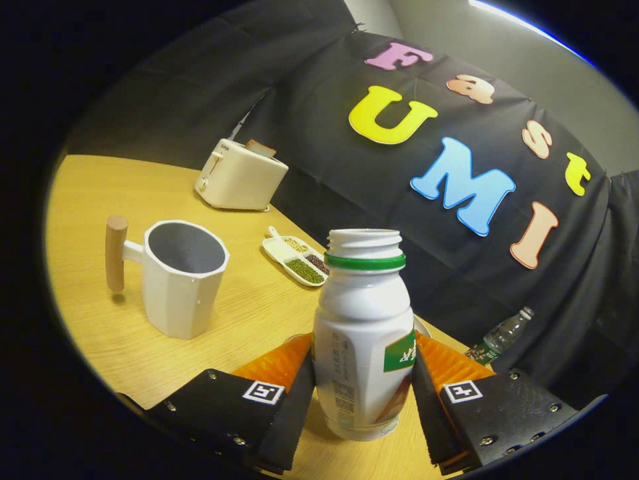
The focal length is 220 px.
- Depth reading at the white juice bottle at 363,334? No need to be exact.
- 9 cm
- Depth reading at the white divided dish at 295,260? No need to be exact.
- 45 cm
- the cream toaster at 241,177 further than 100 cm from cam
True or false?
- false
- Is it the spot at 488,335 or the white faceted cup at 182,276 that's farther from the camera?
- the spot at 488,335
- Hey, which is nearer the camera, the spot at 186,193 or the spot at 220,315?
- the spot at 220,315
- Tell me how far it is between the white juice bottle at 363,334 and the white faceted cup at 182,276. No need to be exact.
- 12 cm
